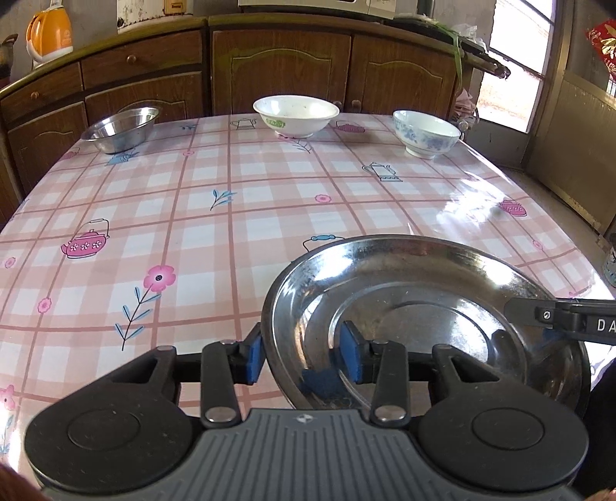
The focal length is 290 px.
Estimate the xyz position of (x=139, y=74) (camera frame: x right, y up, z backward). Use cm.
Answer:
(-44.9, 50.6, -54.7)

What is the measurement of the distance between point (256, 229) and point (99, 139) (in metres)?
0.363

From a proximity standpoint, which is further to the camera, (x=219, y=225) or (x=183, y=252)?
(x=219, y=225)

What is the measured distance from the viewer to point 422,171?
42.5cm

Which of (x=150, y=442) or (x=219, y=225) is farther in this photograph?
(x=219, y=225)

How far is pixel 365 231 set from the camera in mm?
293

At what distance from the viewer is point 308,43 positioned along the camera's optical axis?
59.1 centimetres

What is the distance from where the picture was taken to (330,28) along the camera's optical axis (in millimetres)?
566

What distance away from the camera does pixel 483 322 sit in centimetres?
17.2

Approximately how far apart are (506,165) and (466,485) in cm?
241.7

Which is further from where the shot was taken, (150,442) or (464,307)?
(464,307)

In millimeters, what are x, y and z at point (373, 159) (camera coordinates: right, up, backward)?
(109, 168, -438)

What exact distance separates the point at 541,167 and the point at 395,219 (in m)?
2.261

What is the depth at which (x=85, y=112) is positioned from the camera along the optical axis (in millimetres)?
555

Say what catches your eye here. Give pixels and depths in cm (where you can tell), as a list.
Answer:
- blue-patterned bowl (426, 132): 40.4 cm
- white bowl (295, 116)
- glossy plastic checked cloth (269, 216): 30.2 cm
- steel bowl (121, 129)
- cabinets (280, 65): 62.5 cm
- steel plate (423, 304): 18.6 cm

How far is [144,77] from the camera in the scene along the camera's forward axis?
56.3 centimetres

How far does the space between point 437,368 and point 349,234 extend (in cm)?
21.5

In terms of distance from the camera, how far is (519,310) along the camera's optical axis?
154 mm
